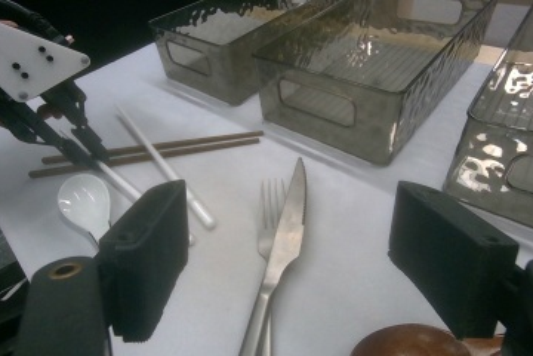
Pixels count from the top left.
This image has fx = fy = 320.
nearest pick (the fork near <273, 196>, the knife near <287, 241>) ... knife
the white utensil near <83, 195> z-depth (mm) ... 294
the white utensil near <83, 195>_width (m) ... 0.04
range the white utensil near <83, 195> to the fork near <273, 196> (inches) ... 7
